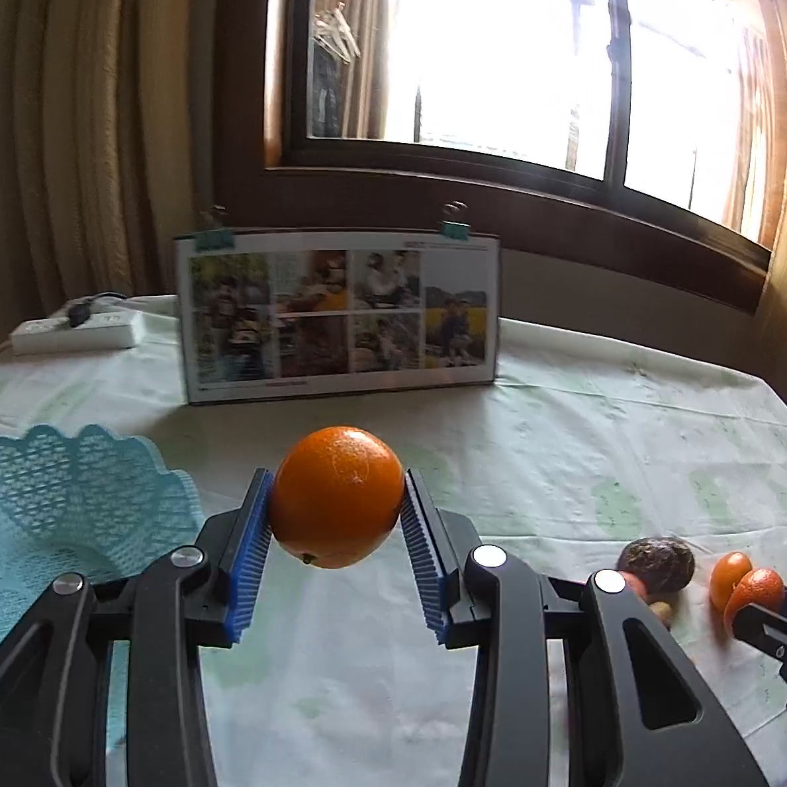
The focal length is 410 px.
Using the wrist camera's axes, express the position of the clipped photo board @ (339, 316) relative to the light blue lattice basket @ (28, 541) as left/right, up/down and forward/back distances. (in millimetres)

right by 203 millimeters; up by 158 millimeters; forward by 148 millimeters

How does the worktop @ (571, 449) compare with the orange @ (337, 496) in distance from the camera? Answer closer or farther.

farther

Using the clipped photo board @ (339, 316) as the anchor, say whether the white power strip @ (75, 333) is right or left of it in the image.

left

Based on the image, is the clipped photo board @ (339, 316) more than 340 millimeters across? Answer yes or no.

no

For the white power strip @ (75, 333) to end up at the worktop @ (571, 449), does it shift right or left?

right

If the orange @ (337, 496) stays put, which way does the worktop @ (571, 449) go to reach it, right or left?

left

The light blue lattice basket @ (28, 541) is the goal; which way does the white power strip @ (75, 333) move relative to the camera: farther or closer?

closer

